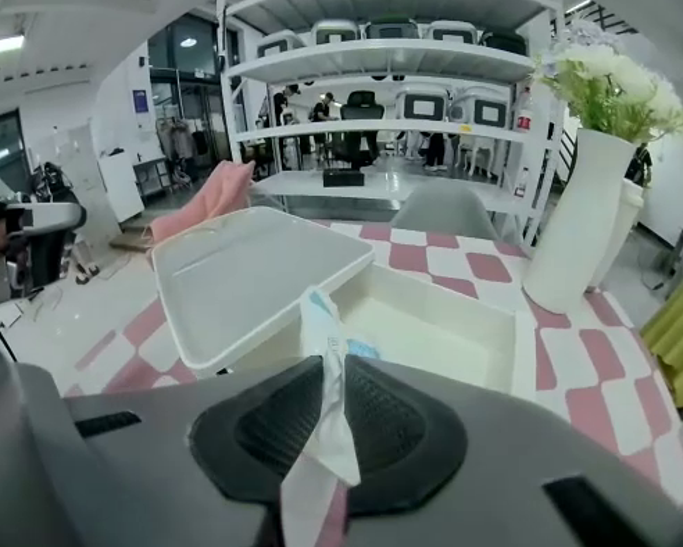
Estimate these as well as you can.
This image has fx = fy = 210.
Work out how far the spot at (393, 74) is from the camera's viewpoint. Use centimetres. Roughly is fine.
113 cm
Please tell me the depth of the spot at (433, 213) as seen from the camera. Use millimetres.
705 mm
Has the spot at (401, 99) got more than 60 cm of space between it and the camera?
yep
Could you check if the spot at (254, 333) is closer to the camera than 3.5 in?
nope
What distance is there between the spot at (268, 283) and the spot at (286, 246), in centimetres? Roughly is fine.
7 cm
